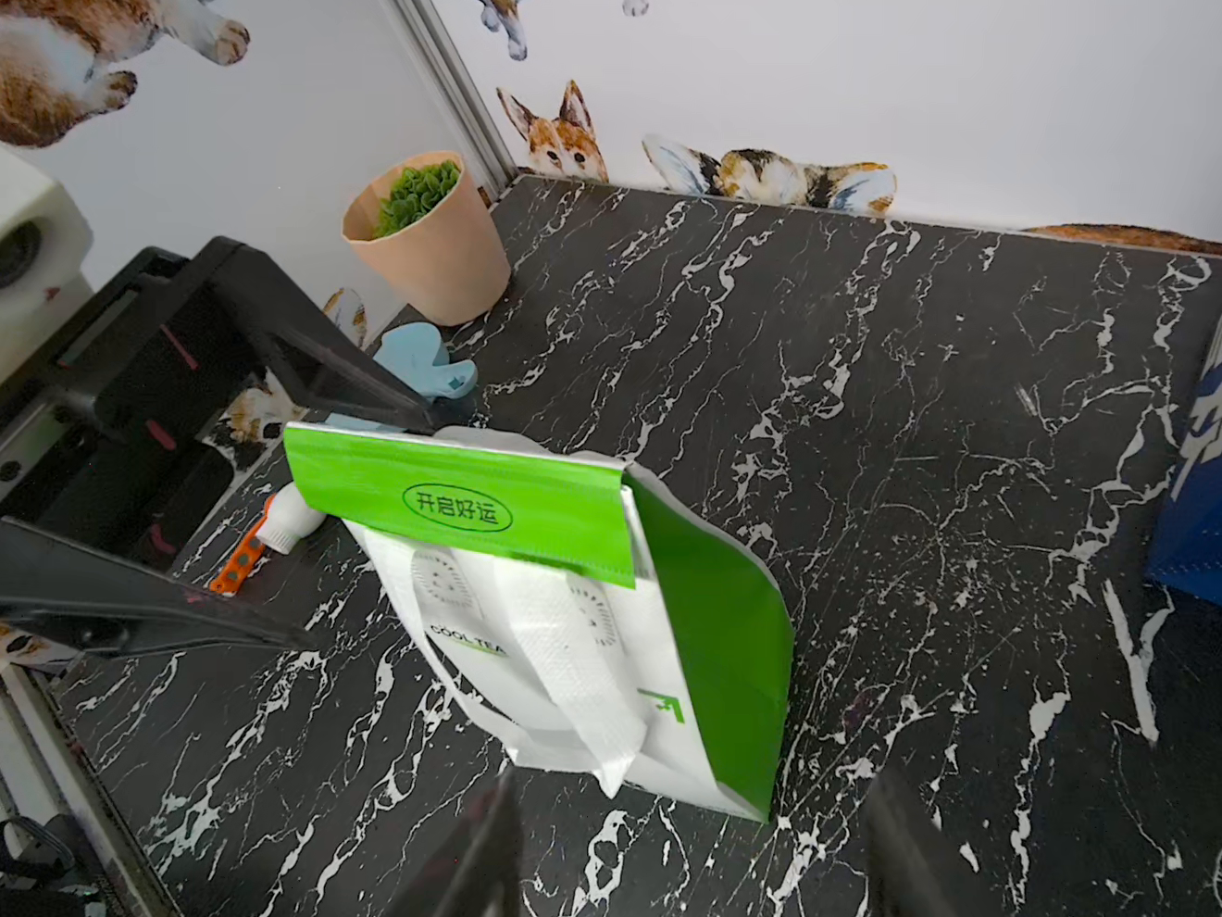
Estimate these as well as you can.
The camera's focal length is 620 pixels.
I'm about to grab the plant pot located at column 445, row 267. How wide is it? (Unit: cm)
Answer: 11.8 cm or so.
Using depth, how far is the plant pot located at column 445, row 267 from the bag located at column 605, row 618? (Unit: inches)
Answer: They're about 20.3 in apart.
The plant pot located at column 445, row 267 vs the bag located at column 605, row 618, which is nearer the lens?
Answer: The nearer one is the bag.
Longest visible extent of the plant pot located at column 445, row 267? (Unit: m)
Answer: close to 0.166 m
